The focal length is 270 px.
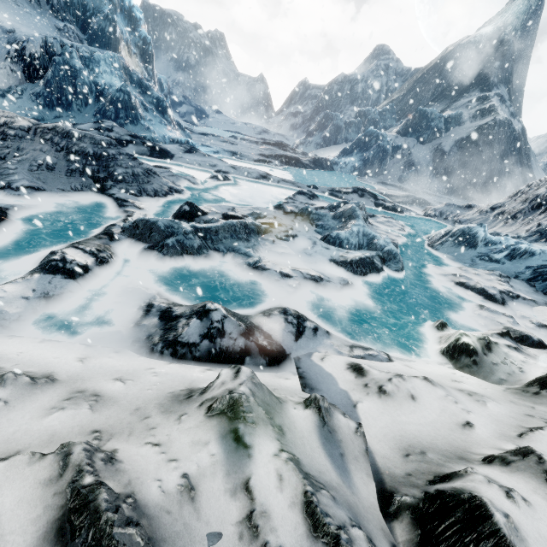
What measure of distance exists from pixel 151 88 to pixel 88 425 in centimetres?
2857

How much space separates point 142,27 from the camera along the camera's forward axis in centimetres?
3406

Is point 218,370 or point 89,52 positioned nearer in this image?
point 218,370

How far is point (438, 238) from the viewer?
12195 millimetres

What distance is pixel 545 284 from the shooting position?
32.1 feet

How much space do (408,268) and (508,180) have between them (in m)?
36.8

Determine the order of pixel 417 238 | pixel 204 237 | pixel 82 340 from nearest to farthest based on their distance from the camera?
1. pixel 82 340
2. pixel 204 237
3. pixel 417 238

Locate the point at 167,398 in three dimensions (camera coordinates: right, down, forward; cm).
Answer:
(-111, 130, 285)

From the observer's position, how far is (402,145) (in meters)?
39.0

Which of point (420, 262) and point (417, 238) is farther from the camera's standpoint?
point (417, 238)

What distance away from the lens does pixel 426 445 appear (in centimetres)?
283

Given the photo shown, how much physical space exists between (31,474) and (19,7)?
37.5 metres

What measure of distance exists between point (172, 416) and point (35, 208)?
7579 mm

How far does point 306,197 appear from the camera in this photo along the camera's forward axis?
15.3 metres

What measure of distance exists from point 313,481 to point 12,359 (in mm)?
3538

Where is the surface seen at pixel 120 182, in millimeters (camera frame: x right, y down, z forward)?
(-5229, -3120, 9375)

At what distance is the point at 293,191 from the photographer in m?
17.4

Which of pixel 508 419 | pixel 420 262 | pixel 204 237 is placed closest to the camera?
pixel 508 419

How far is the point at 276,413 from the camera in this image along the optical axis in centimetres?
262

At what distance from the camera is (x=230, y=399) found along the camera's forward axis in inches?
94.3

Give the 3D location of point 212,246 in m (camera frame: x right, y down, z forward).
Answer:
(-1.59, -0.70, 7.11)

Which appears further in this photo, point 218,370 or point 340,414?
point 218,370

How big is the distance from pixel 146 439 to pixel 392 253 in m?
8.57
